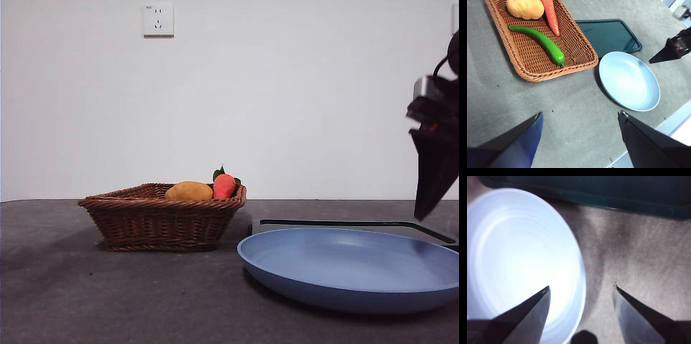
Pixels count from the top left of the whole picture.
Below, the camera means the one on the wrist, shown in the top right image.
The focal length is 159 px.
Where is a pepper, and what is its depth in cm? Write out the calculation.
Position in the image: (538, 39)
Edges: (519, 26), (564, 60)
Span in pixels = √((564 − 519)² + (60 − 26)²) = 56 px
Physical span ≈ 14.1 cm
Distance from the camera = focal length × physical span ÷ span in pixels = 159 × 14.1 ÷ 56 = 40.0 cm
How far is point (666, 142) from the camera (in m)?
0.081
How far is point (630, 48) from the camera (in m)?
0.560
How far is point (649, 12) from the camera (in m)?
0.782
